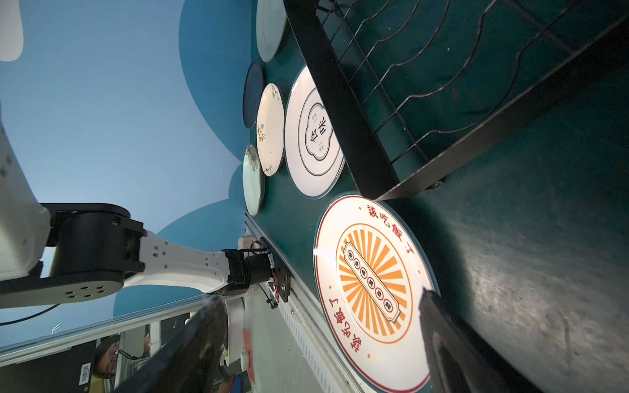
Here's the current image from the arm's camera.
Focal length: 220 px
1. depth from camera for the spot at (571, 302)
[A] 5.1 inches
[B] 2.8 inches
A
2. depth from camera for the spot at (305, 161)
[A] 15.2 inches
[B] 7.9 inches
A
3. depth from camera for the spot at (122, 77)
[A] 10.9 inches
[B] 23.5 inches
B
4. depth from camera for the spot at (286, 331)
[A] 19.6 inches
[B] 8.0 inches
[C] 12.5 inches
A
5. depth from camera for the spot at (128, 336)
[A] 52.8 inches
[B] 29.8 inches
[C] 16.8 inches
B
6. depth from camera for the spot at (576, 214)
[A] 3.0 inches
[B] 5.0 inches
B
